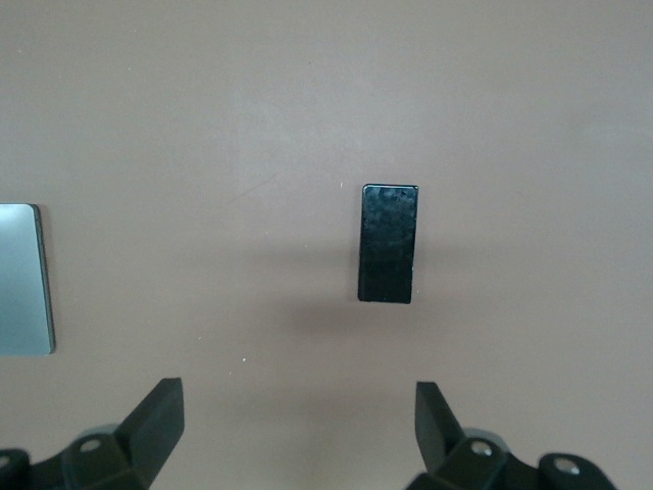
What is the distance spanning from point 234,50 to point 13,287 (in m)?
0.44

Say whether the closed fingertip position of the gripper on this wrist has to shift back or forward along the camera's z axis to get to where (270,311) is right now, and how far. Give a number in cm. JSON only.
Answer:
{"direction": "forward", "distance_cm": 38.1}

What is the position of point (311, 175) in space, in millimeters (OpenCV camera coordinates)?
(-23, -93, 516)

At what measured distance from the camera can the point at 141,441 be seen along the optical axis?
11.7 cm

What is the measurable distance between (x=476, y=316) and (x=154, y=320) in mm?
447

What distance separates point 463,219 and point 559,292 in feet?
0.55

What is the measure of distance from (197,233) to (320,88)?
24.9 centimetres

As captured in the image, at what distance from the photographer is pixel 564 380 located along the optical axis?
0.55 metres

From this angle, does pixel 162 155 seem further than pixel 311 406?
No

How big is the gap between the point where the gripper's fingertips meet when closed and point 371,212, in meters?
0.38

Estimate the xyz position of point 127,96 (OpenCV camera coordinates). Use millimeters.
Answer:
(-260, -193, 504)

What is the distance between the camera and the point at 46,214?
0.53 meters

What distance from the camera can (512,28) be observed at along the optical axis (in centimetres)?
48.5

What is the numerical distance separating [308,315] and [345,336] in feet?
0.19

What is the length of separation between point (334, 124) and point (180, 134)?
20.0cm

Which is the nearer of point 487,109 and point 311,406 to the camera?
point 487,109

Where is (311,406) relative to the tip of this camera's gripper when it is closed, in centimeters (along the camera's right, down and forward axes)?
(-1.4, 17.0, 40.1)

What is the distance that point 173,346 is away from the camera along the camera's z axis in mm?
554

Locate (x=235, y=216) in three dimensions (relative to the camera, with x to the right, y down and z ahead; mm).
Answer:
(-125, -39, 525)

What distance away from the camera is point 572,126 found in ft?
1.65

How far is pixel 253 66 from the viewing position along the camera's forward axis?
0.50m

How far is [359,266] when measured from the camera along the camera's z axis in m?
0.53

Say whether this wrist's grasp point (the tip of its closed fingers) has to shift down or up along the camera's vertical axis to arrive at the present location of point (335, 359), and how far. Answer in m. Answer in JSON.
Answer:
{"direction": "down", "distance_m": 0.099}

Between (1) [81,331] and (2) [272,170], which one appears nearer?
(2) [272,170]

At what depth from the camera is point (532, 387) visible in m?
0.56
